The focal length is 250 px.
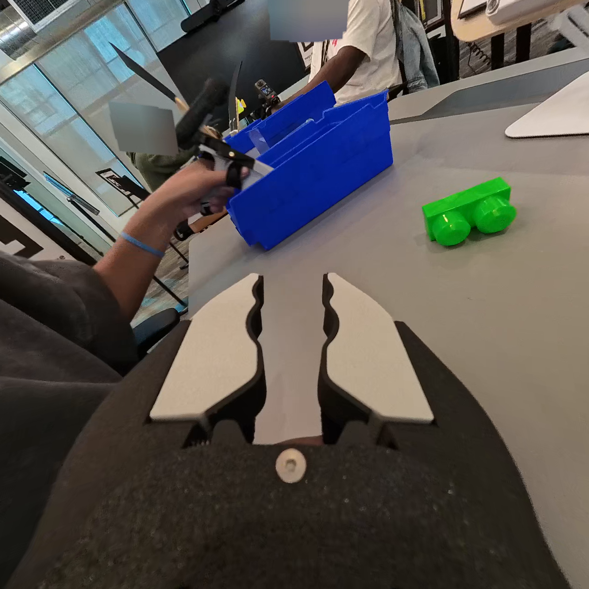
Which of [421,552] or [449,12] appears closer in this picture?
[421,552]

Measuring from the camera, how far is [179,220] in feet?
1.388

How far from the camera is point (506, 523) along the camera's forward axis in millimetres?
45

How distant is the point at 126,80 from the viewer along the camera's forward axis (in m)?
3.757

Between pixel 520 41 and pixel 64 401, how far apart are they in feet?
11.125

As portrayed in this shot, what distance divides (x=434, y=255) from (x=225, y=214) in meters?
0.679

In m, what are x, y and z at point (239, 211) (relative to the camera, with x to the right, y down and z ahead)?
(-0.080, -0.121, 0.361)

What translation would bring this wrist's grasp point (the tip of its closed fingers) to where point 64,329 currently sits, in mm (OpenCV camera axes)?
(-276, 52, 155)

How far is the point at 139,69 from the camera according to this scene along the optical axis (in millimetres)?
926

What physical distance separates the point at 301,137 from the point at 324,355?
57.6 centimetres

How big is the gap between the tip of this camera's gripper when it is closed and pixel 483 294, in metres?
0.148

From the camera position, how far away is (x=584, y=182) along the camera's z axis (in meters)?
0.210

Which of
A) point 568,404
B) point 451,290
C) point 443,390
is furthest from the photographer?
point 451,290

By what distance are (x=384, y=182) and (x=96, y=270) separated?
18.22 inches

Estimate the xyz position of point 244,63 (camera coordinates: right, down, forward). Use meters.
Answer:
(-0.638, -2.959, 3.164)

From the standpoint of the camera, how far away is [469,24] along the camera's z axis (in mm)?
268

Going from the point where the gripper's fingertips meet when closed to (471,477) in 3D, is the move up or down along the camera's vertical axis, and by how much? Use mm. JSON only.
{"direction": "down", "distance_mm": 48}

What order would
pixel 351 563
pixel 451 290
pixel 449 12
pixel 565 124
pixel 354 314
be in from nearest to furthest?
pixel 351 563, pixel 354 314, pixel 451 290, pixel 565 124, pixel 449 12

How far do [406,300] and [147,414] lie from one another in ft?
0.670

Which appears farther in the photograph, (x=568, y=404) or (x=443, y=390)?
(x=568, y=404)

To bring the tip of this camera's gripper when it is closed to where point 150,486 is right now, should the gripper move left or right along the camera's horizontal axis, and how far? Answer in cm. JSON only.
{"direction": "left", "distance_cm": 2.6}

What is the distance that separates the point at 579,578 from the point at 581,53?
63.7 centimetres

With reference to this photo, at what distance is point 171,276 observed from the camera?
9.912 feet

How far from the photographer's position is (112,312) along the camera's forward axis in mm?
353

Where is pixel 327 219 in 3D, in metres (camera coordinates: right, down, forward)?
(0.054, -0.121, 0.398)

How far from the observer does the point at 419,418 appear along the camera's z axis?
0.062 metres

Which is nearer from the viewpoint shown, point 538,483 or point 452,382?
point 452,382
